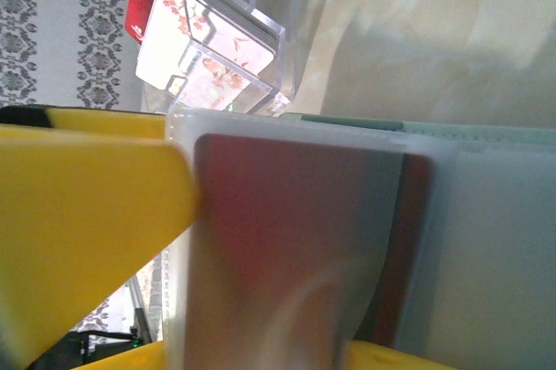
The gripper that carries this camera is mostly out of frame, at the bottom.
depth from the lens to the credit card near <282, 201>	7.5 cm.
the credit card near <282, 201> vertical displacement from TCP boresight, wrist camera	Up: 4.4 cm.
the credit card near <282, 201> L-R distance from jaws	Right: 0.3 cm.
